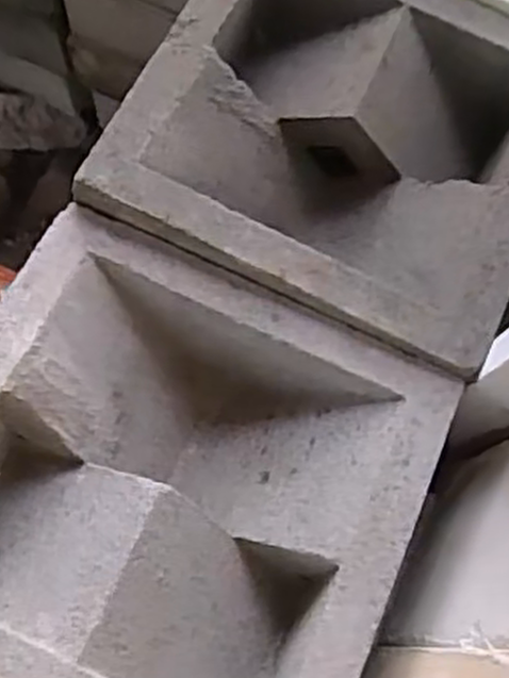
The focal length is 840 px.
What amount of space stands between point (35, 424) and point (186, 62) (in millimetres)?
188

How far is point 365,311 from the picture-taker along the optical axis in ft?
1.239

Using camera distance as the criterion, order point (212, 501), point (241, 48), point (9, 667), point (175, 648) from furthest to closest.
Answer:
point (241, 48), point (212, 501), point (175, 648), point (9, 667)

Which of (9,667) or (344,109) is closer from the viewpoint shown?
(9,667)

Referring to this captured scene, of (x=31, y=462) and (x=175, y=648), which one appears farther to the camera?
(x=31, y=462)

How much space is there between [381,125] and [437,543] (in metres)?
0.208

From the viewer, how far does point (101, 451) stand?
1.252 ft

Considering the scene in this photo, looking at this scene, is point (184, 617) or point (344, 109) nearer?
point (184, 617)

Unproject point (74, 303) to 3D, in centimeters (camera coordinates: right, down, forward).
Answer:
(-8.2, -1.6, 37.6)

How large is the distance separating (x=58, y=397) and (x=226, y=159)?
5.81 inches

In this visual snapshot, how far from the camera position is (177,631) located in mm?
349

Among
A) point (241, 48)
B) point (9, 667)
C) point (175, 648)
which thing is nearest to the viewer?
point (9, 667)

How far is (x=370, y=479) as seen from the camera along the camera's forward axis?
0.358 meters

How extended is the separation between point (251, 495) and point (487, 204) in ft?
0.585

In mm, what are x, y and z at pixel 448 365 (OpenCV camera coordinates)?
(85, 12, 379)

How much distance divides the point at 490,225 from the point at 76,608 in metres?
0.253

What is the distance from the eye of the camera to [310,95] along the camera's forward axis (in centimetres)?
44.6

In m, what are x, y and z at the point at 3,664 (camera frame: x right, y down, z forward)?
(-0.093, 0.120, 0.309)

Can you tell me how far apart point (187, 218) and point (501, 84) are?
200 millimetres

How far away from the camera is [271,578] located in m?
0.390

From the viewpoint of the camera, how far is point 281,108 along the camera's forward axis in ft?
1.494

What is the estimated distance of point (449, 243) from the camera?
0.405 meters

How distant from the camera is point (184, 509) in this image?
35.6 centimetres
